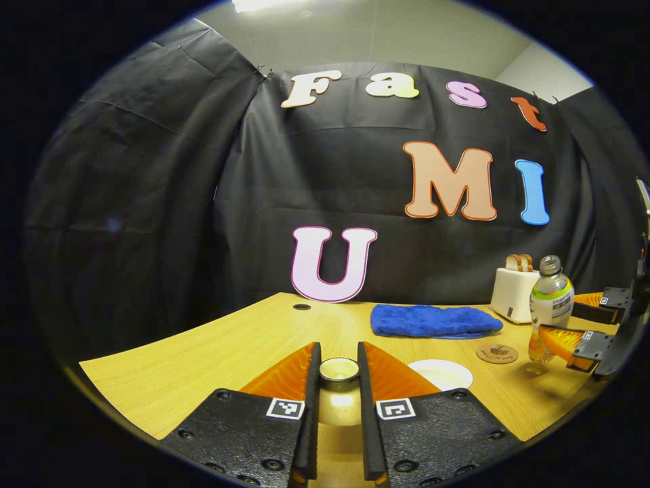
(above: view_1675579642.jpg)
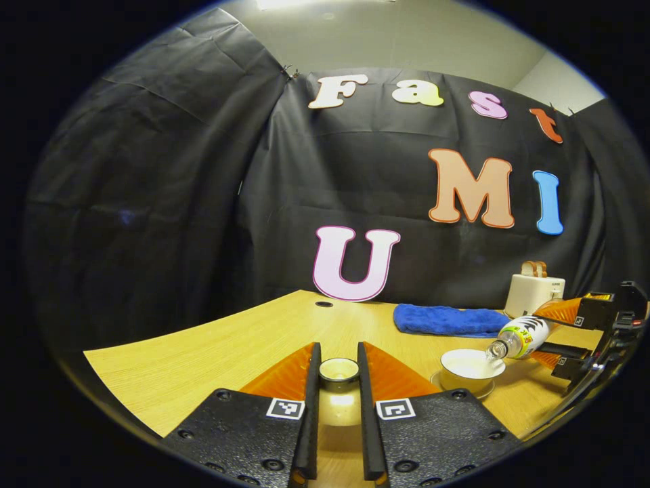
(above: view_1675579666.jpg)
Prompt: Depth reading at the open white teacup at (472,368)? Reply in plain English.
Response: The estimated depth of the open white teacup at (472,368) from the camera is 16.9 centimeters.

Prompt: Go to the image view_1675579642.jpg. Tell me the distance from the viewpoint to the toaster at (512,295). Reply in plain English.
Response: From the lens, the toaster at (512,295) is about 44.7 centimeters away.

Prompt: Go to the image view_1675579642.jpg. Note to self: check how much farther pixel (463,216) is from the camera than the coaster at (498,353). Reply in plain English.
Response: With the coaster at (498,353) set to zero depth, pixel (463,216) sits at 39.6 centimeters.

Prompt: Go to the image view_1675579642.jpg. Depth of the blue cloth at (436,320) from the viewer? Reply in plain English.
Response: Looking through the camera, the blue cloth at (436,320) is about 45.0 centimeters away.

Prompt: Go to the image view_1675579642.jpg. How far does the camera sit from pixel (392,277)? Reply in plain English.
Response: Pixel (392,277) is at a depth of 76.6 centimeters.

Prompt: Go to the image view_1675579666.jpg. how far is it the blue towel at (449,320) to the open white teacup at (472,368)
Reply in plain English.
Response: The distance separating the blue towel at (449,320) and the open white teacup at (472,368) is roughly 32.4 centimeters.

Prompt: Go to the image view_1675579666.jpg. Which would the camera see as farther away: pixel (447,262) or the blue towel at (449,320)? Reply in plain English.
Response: When pixel (447,262) and the blue towel at (449,320) are compared by camera distance, the farther is pixel (447,262).

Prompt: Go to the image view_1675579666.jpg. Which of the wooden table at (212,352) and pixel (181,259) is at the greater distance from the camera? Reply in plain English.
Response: Checking the wooden table at (212,352) against pixel (181,259), the farther from the camera turns out to be pixel (181,259).

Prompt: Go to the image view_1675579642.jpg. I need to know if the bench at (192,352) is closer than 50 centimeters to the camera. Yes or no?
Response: Yes

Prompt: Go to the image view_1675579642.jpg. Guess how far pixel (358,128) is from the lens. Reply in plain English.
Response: From where the picture was taken, pixel (358,128) is about 77.9 centimeters away.

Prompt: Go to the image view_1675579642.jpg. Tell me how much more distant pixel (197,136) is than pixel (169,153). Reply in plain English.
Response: Depth-wise, pixel (197,136) exceeds pixel (169,153) by 10.1 centimeters.

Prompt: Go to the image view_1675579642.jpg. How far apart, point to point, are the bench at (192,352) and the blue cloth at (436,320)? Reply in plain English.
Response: The bench at (192,352) and the blue cloth at (436,320) are 53.4 centimeters apart.

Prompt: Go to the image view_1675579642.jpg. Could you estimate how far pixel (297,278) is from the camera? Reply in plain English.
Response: The distance from the camera to pixel (297,278) is 82.0 centimeters.

